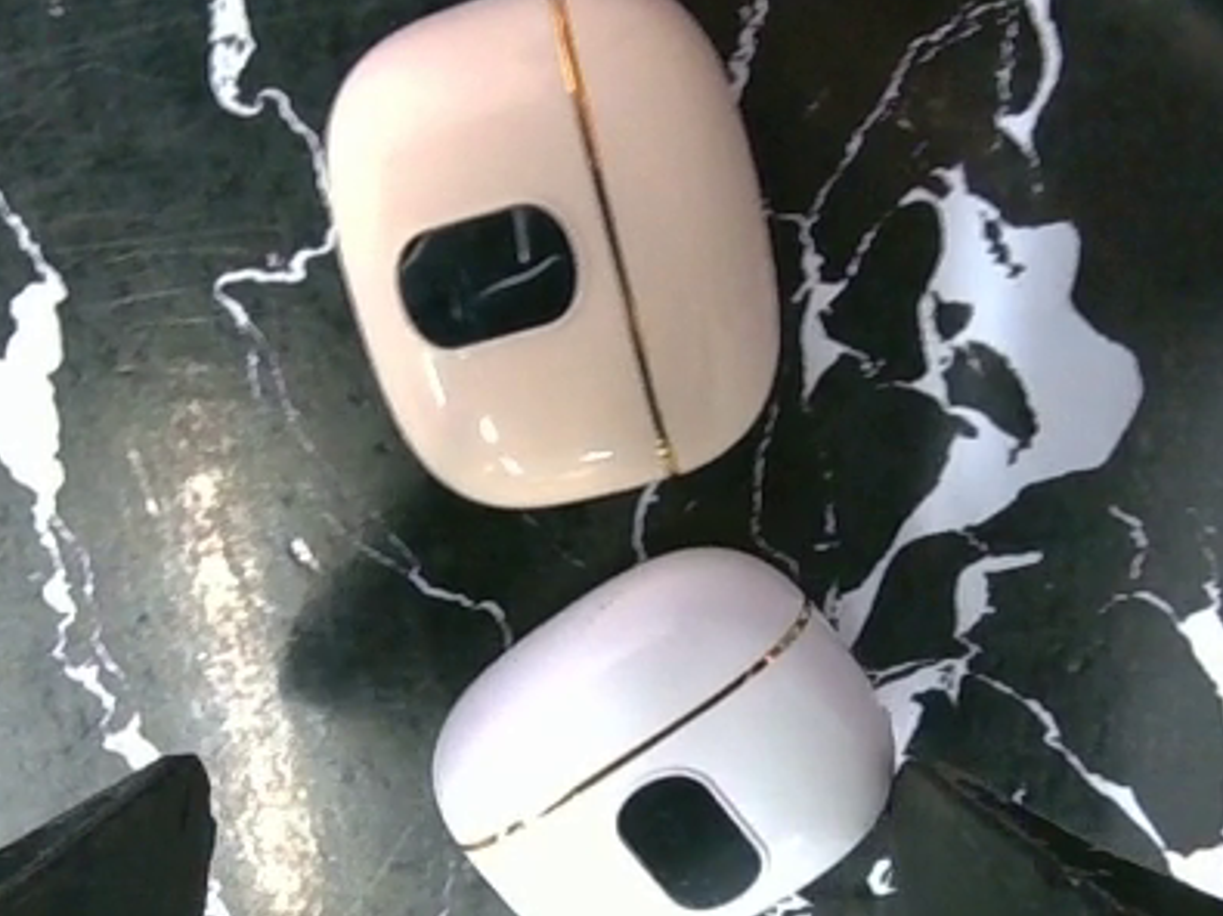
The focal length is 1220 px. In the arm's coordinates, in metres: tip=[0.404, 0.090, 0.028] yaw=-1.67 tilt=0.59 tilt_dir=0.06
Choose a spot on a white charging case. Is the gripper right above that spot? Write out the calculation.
White charging case: at (546, 196)
Where the gripper would land: (539, 783)
Error right in the picture ≈ 0.003 m
Error up in the picture ≈ 0.068 m
Picture right, in the arm's axes = (cos(yaw), sin(yaw)) = (cos(-1.67), sin(-1.67)) = (-0.099, -0.995)
Picture up, in the arm's axes = (-sin(yaw), cos(yaw)) = (0.995, -0.099)
Move = error right × picture right + error up × picture up = 0.003 × (-0.099, -0.995) + 0.068 × (0.995, -0.099) = (0.067, -0.010) m
Goal = tip + move = (0.404, 0.090) + (0.067, -0.010) = (0.471, 0.080) m
Length of the move = √(0.067² + (-0.010)²) = 0.068 m
Lined up (within 0.02 m)? 0.068 ≥ 0.02, so no
